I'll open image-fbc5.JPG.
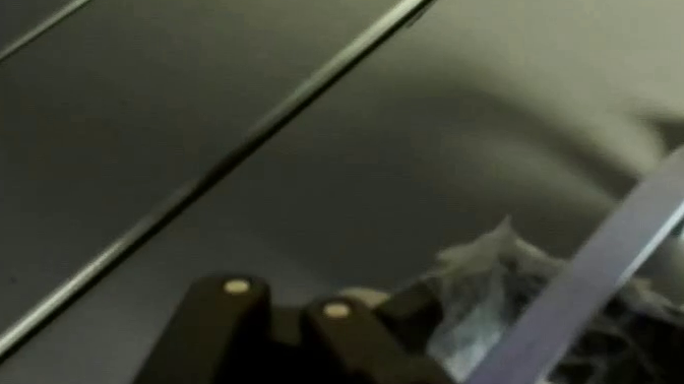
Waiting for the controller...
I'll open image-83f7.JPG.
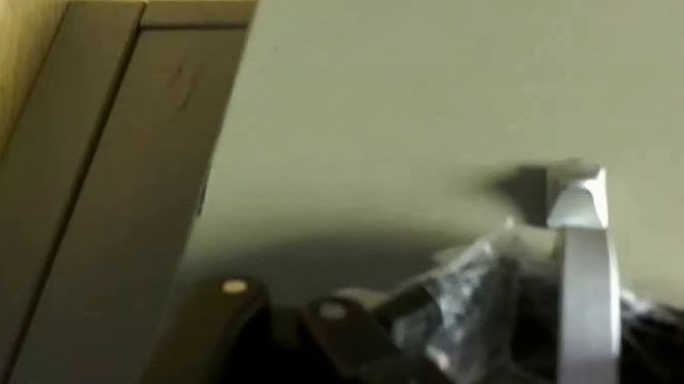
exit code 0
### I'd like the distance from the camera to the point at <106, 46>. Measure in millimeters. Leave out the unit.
321

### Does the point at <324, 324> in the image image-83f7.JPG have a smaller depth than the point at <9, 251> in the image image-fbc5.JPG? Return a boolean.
true

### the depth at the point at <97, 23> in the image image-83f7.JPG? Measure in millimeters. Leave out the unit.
327

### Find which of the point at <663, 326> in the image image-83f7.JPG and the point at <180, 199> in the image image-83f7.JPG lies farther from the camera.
point at <180, 199> in the image image-83f7.JPG

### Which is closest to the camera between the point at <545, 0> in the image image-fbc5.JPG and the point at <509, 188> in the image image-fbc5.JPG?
point at <509, 188> in the image image-fbc5.JPG

